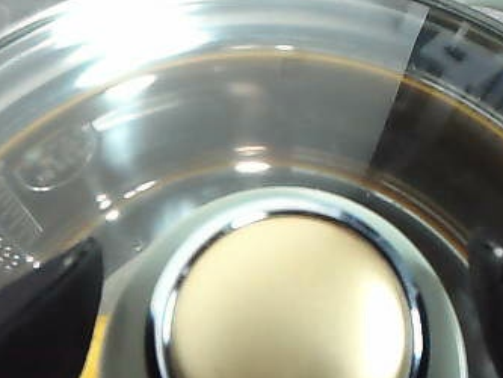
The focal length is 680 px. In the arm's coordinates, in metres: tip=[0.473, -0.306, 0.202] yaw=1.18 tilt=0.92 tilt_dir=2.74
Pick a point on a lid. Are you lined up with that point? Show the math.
Lid: pixel (151, 99)
Going straight down, the gripper lands at: (285, 257)
Offset right in the picture ≈ -0.041 m
Offset up in the picture ≈ 0.074 m
Picture right, in the arm's axes = (cos(yaw), sin(yaw)) = (cos(1.18), sin(1.18)) = (0.381, 0.925)
Picture up, in the arm's axes = (-sin(yaw), cos(yaw)) = (-0.925, 0.381)
Move = offset right × picture right + offset up × picture up = -0.041 × (0.381, 0.925) + 0.074 × (-0.925, 0.381) = (-0.084, -0.010) m
Goal = tip + move = (0.473, -0.306) + (-0.084, -0.010) = (0.389, -0.316) m
Length of the move = √((-0.084)² + (-0.010)²) = 0.085 m
Lined up (within 0.02 m)? 0.085 ≥ 0.02, so no
